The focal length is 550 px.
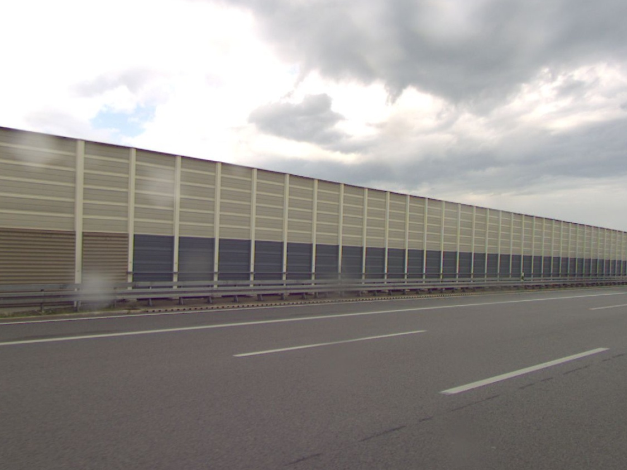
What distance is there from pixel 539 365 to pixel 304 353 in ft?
11.7

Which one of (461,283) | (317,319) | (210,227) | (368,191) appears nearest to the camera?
(317,319)

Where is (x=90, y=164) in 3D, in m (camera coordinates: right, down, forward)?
(-7.61, -2.32, 18.15)

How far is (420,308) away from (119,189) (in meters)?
11.4

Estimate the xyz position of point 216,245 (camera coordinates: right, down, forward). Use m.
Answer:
(-3.91, 0.43, 22.16)

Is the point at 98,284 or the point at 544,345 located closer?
the point at 544,345

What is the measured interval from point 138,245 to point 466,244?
80.4ft

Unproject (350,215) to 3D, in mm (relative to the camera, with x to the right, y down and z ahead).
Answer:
(1800, -921, 28958)

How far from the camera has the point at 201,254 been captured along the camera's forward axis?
2169 cm

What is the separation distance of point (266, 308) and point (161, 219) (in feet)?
17.1

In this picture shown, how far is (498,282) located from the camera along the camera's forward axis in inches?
1498

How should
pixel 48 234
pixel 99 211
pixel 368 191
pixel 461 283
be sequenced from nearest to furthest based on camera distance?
pixel 48 234, pixel 99 211, pixel 368 191, pixel 461 283

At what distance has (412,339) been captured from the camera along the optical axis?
1169 cm

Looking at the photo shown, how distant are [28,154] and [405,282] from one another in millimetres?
19639

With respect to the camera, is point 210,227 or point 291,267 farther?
point 291,267

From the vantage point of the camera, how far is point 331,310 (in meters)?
19.1

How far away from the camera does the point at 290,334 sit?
12.1 metres

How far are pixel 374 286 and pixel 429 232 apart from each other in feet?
26.7

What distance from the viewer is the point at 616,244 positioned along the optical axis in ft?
202

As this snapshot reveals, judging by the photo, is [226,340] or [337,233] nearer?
[226,340]

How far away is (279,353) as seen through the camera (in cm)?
955

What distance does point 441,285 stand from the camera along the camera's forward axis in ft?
107

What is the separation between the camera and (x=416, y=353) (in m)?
9.82
